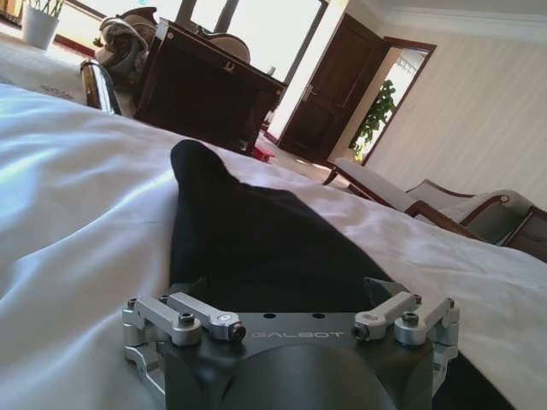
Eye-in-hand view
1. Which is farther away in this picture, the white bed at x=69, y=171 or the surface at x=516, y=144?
The surface at x=516, y=144.
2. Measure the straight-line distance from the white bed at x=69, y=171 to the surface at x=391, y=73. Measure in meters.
About 5.28 m.
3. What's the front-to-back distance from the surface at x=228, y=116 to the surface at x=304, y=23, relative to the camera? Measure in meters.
About 1.16 m.
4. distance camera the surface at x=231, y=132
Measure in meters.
About 3.49 m.
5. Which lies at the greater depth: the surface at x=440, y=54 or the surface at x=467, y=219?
The surface at x=440, y=54.
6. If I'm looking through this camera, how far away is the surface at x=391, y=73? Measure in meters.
About 4.78 m.
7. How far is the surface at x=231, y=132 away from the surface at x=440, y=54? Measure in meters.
About 2.73 m.
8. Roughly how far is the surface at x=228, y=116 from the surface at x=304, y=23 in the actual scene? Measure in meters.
About 2.16 m.
